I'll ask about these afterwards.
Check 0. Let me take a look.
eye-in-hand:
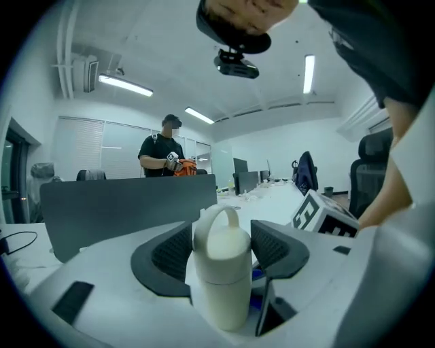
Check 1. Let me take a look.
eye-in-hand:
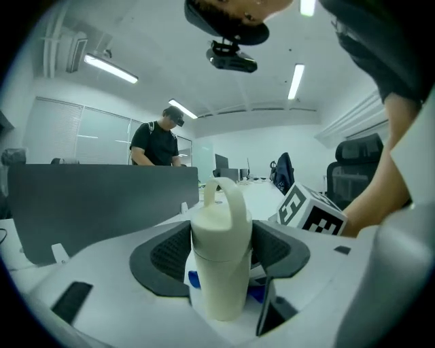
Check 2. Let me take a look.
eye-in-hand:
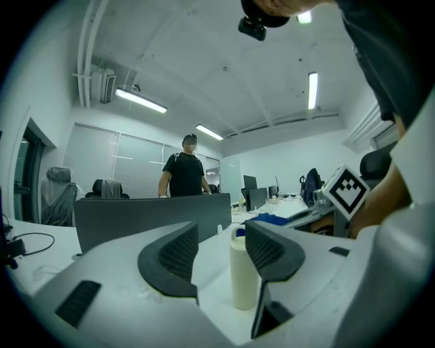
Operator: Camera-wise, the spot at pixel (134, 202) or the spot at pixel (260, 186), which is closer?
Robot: spot at pixel (134, 202)
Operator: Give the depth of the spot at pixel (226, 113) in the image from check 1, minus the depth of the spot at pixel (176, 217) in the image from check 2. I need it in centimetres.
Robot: 343
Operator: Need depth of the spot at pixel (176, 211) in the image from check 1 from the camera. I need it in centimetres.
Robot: 49
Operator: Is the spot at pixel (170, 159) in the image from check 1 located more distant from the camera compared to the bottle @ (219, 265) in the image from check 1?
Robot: yes
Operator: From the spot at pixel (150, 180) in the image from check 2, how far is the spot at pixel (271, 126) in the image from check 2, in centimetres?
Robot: 434
